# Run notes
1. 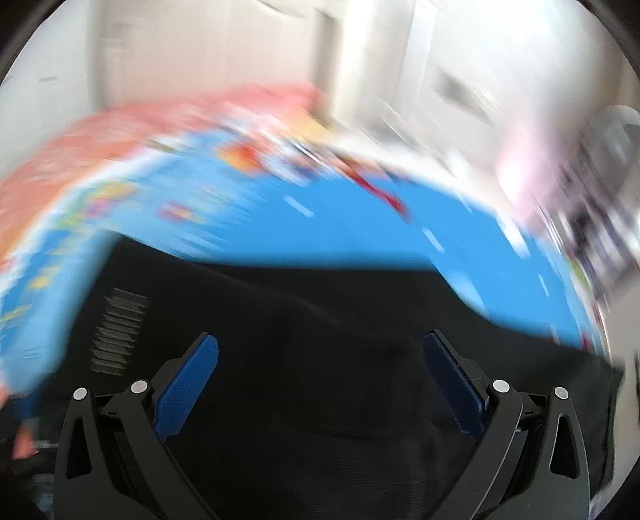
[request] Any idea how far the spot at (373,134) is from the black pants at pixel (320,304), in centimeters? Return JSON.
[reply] {"value_cm": 61.1}
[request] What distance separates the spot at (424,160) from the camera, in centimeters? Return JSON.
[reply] {"value_cm": 56.0}
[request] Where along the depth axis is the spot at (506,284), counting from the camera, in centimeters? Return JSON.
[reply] {"value_cm": 25.5}
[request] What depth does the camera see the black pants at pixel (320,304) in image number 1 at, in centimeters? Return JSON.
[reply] {"value_cm": 18.8}
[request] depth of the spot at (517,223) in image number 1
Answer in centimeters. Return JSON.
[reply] {"value_cm": 44.9}
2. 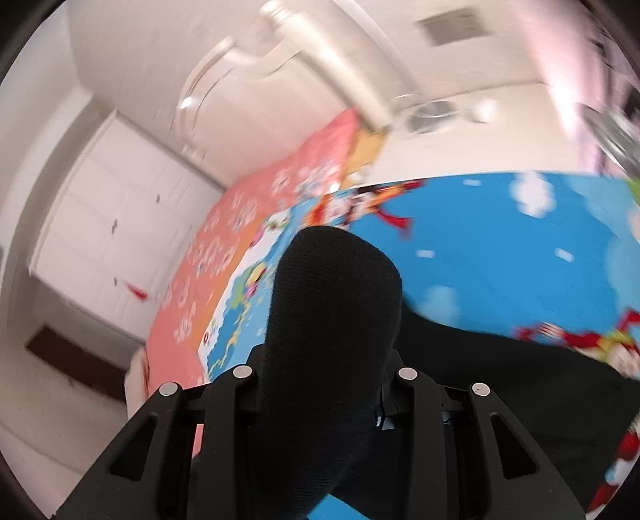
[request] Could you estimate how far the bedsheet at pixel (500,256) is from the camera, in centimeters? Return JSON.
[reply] {"value_cm": 25.3}
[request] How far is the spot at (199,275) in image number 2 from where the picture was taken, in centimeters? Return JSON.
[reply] {"value_cm": 122.3}
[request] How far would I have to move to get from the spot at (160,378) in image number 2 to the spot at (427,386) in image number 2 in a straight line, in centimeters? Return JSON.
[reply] {"value_cm": 143.8}
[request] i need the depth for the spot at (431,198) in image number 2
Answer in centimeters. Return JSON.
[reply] {"value_cm": 37.8}
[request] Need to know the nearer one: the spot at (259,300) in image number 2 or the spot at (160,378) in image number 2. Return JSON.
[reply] {"value": "spot at (259,300) in image number 2"}
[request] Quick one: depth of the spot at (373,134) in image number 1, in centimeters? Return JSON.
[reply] {"value_cm": 62.3}
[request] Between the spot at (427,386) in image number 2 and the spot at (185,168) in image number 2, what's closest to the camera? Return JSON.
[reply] {"value": "spot at (427,386) in image number 2"}
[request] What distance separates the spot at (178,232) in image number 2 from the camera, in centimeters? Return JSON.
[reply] {"value_cm": 202.1}
